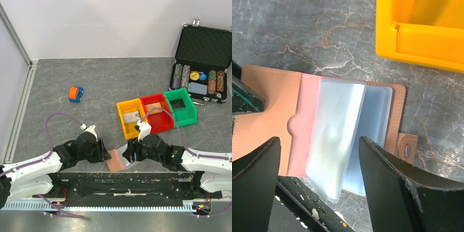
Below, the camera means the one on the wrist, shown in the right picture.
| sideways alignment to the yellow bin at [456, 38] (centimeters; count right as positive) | 8.2 |
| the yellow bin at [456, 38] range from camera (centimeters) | 12.4 |
